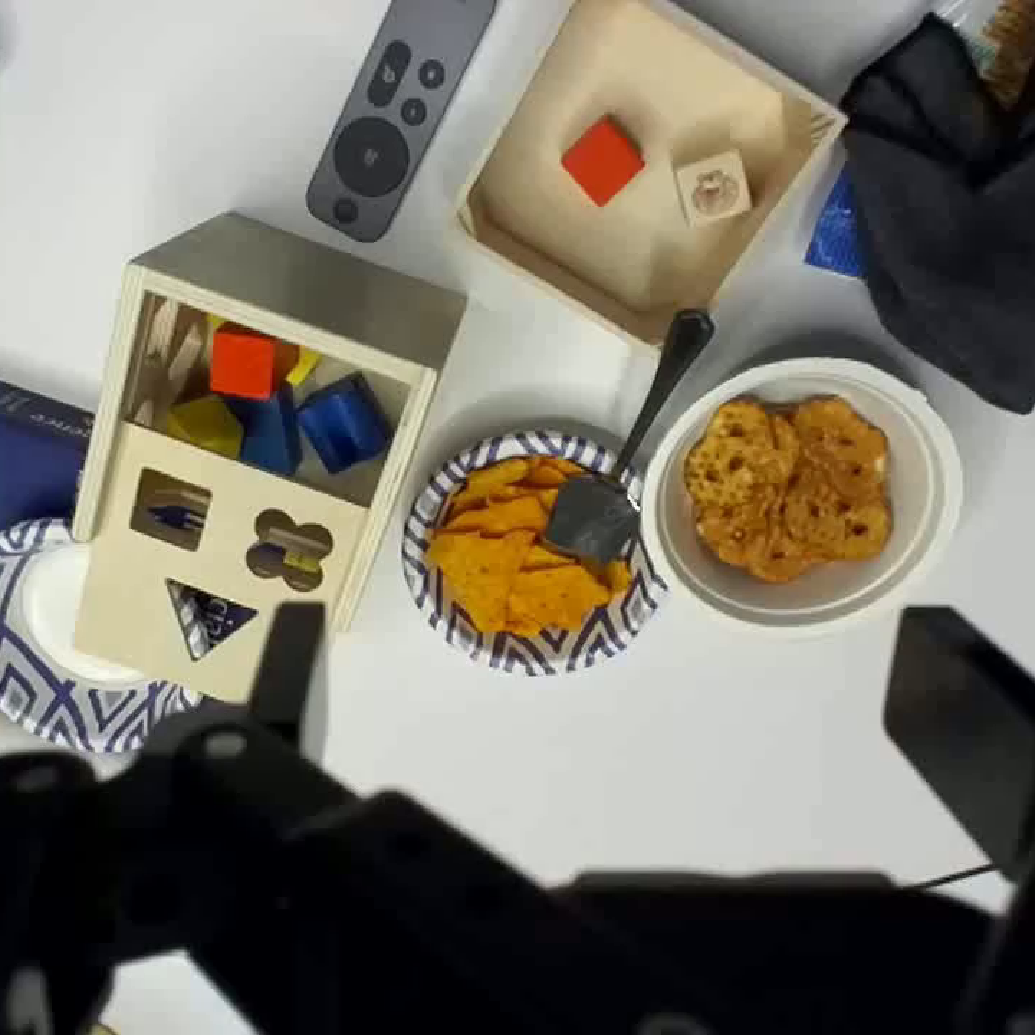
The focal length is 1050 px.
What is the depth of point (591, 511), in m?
0.568
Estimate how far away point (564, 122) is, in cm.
51.8
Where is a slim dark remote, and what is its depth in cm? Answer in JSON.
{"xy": [348, 181], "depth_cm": 54.3}
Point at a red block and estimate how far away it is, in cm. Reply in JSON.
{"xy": [604, 163], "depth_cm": 49.8}
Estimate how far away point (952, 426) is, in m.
0.553
